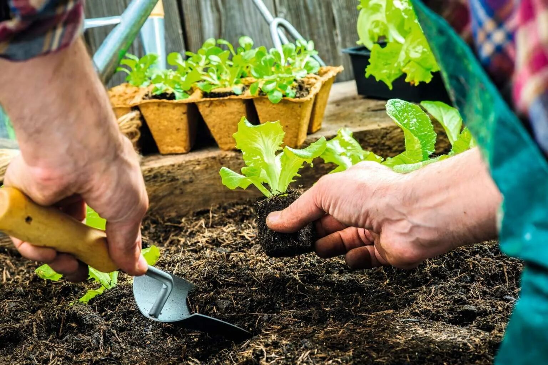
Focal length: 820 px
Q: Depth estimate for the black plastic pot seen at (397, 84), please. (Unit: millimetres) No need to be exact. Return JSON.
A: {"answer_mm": 923}
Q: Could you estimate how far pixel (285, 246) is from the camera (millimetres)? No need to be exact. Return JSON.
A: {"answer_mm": 653}
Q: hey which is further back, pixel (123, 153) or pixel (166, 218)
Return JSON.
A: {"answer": "pixel (166, 218)"}
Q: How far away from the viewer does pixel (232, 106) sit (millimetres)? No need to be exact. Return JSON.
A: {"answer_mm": 821}
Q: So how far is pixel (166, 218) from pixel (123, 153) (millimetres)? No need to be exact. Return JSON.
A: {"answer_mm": 358}
